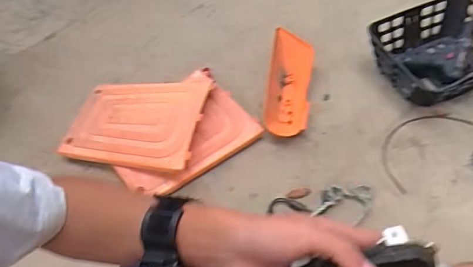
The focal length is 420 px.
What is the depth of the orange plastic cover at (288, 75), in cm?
110.4
